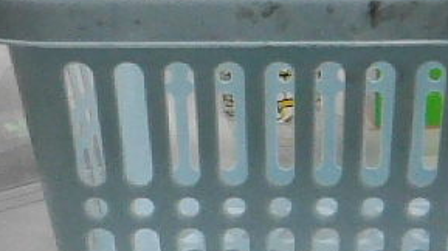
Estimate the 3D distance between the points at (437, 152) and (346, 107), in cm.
4.1
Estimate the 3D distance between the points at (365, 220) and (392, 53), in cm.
7.2
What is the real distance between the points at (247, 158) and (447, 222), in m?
0.087
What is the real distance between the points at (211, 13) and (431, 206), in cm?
12.1
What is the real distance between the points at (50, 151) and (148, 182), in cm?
4.1
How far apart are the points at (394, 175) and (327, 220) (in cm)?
3.4
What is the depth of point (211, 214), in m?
0.317
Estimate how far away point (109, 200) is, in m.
0.313
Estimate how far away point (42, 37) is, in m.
0.261
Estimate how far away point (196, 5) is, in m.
0.257
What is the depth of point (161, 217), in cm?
31.7
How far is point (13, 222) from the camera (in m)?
0.496
